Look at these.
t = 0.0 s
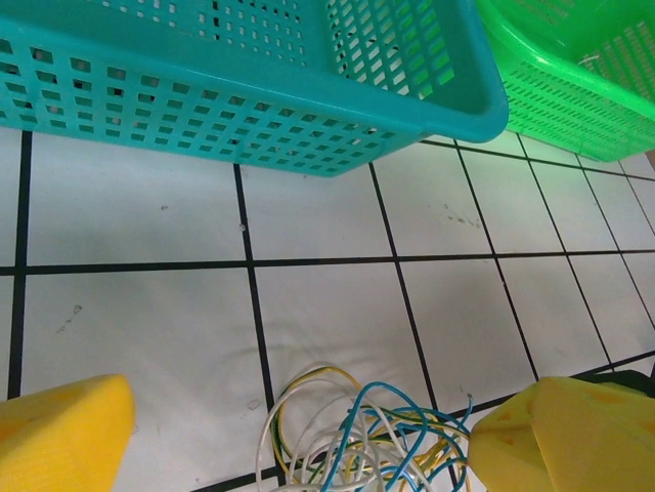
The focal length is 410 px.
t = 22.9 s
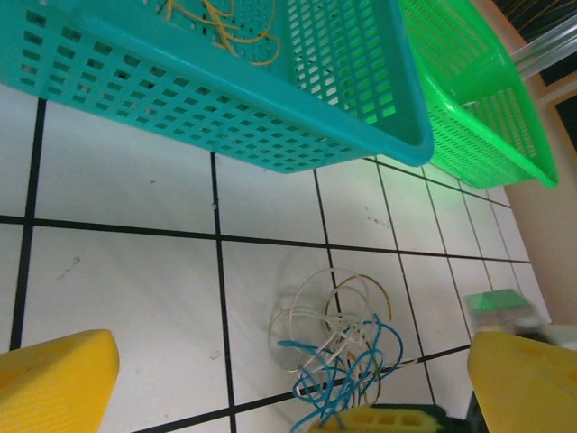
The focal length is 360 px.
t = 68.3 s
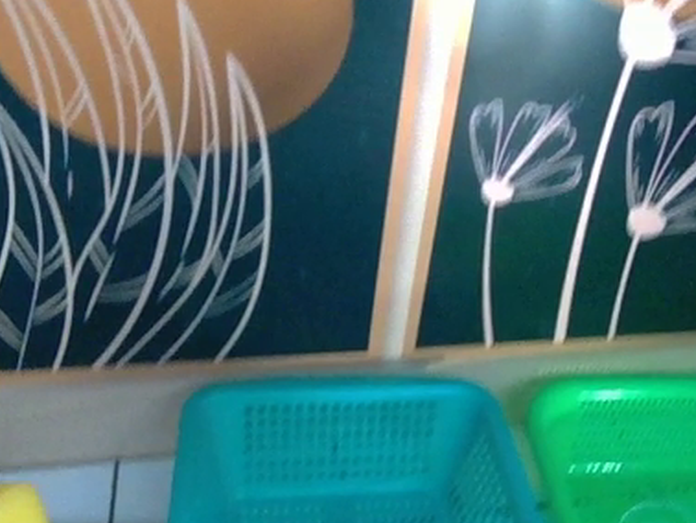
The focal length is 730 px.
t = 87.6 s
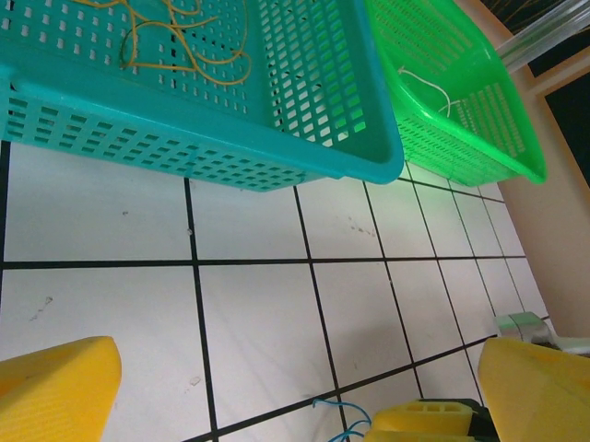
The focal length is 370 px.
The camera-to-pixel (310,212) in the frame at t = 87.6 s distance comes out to 318 mm.
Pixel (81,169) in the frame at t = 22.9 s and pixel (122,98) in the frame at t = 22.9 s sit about 45 mm from each other.
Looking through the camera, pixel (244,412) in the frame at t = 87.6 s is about 218 mm away.
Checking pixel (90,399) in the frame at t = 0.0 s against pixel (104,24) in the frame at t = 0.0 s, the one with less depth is pixel (90,399) in the frame at t = 0.0 s.
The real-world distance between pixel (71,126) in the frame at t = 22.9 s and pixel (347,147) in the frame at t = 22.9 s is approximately 156 mm.
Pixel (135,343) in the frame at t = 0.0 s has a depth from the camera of 176 mm.
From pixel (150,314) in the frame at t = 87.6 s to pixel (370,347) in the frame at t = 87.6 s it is 183 mm.
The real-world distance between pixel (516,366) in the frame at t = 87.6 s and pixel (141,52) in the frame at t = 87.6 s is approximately 285 mm.
